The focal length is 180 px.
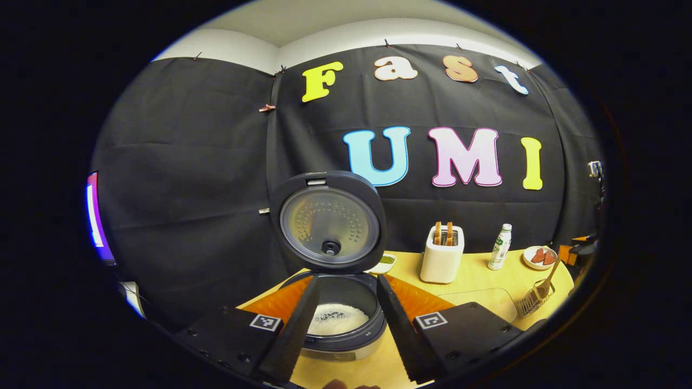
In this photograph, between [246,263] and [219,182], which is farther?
[246,263]

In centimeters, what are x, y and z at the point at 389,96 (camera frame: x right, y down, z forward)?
(20.8, -56.9, 70.4)

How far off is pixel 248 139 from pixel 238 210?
1.544 feet

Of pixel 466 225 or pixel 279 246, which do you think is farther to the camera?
pixel 279 246

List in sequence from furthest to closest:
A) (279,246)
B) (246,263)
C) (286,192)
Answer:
(279,246) → (246,263) → (286,192)

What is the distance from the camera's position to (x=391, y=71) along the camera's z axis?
0.668m

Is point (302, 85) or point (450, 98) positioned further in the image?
point (302, 85)

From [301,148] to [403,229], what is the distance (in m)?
0.720

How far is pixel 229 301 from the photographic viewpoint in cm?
64.8

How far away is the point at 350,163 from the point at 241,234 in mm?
741

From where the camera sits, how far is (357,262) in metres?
0.362

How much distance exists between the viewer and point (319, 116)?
85.4 cm

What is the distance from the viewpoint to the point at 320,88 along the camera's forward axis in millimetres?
822

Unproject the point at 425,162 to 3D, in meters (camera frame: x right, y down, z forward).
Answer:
(0.351, -0.178, 0.710)

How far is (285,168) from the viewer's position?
98.3cm

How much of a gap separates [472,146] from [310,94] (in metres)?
0.942

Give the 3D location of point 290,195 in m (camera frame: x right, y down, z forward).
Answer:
(-0.107, -0.004, 0.312)

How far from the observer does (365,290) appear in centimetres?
34.1

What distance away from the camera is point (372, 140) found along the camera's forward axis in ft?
2.505

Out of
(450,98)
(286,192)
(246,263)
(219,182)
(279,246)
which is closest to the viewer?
(286,192)

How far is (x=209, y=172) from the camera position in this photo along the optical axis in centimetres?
64.9

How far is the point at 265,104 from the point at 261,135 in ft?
0.877

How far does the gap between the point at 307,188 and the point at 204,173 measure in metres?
0.720
